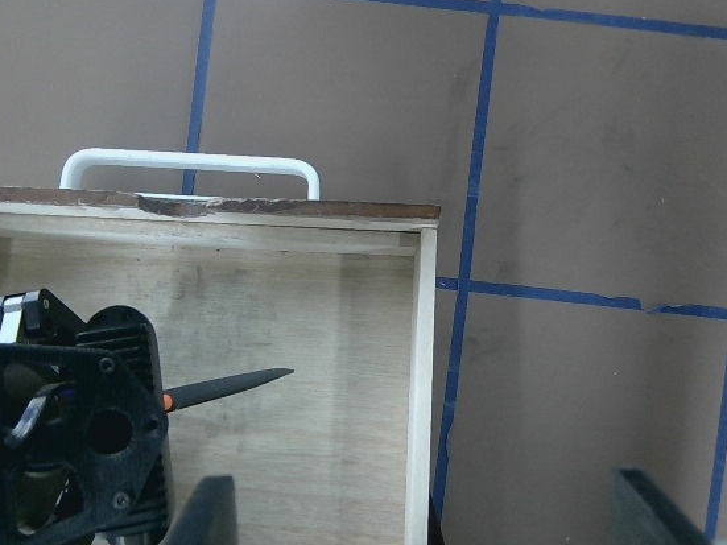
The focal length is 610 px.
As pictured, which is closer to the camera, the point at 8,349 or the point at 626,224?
the point at 8,349

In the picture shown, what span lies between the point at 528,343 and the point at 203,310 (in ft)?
0.899

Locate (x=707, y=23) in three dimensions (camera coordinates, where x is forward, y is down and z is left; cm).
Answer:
(51.3, -21.6, -29.8)

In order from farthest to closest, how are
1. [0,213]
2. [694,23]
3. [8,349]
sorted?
[694,23] → [0,213] → [8,349]

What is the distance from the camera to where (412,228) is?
377mm

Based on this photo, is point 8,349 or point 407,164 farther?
point 407,164

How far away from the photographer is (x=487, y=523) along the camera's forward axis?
1.731ft

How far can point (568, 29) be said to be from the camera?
51.4 cm

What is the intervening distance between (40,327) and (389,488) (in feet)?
0.754

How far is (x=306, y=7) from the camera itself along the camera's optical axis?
0.517m

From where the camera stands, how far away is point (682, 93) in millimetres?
515

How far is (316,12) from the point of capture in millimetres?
517

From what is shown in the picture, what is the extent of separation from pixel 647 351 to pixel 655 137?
18.4 cm

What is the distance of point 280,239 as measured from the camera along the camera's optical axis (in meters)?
0.393

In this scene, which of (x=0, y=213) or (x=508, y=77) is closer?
(x=0, y=213)

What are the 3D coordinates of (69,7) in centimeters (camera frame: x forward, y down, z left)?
(51.9, -22.7, 25.1)

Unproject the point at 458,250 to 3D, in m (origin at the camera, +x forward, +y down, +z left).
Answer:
(0.521, -0.019, -0.082)

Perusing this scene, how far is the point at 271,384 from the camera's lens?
0.406 m

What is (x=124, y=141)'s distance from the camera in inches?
20.57

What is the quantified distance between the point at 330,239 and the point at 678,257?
1.044 ft

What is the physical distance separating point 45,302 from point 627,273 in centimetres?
44.1

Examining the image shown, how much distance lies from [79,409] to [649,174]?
0.477 meters

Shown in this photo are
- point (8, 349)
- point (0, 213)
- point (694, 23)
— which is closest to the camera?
point (8, 349)
